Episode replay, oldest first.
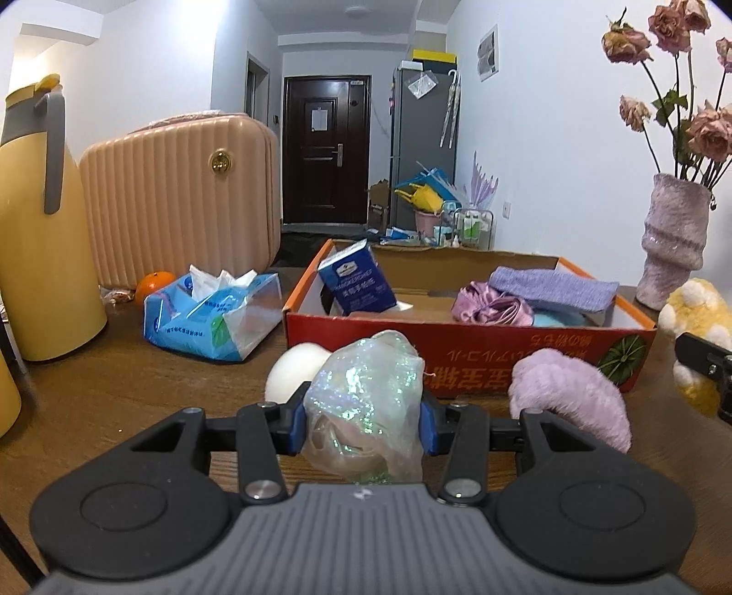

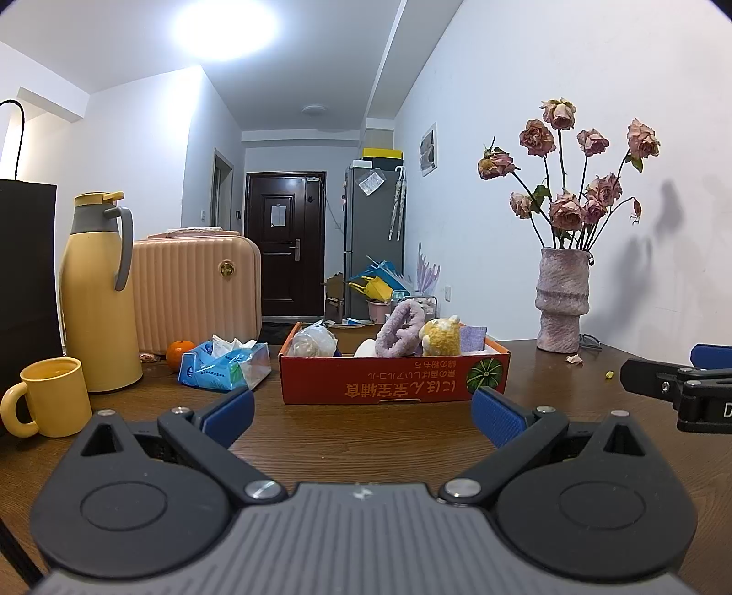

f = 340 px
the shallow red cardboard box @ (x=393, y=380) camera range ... 17.8in.
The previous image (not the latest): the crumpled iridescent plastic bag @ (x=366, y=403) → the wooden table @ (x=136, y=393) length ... 9.4in.
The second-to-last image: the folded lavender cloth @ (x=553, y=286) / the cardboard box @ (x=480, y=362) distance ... 5.5in.
